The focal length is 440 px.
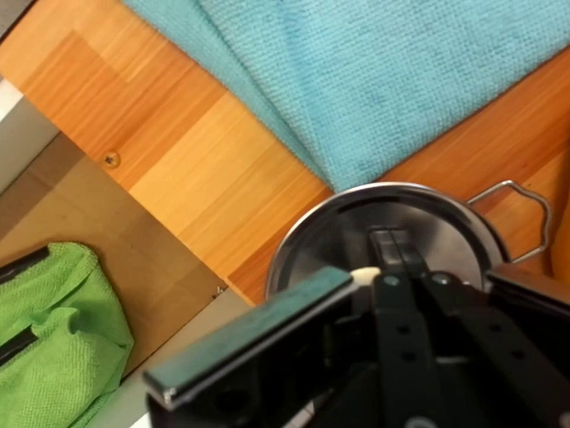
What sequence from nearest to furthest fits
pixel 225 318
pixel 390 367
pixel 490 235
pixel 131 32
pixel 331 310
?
pixel 390 367, pixel 331 310, pixel 490 235, pixel 131 32, pixel 225 318

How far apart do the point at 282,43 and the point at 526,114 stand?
0.116 m

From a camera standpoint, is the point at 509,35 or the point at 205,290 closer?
the point at 509,35

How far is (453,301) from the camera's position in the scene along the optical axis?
0.116 metres

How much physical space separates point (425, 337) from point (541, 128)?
0.485 feet

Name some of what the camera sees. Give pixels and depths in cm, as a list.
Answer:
- blue towel (393, 77): 17.5 cm

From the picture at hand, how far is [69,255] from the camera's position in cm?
30.5

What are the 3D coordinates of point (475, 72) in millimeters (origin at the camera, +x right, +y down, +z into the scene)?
(77, -58, 171)

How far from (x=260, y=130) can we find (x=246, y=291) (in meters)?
0.080

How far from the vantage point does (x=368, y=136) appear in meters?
0.181

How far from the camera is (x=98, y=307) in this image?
314 mm

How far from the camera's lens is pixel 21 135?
0.803ft

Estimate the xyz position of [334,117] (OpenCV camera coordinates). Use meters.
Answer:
(0.021, -0.040, 0.180)

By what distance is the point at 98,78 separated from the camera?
196mm

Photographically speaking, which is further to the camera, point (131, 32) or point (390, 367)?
point (131, 32)

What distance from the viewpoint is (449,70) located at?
0.172m

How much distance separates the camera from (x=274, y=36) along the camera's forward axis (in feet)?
0.556

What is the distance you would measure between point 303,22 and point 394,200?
0.255 feet
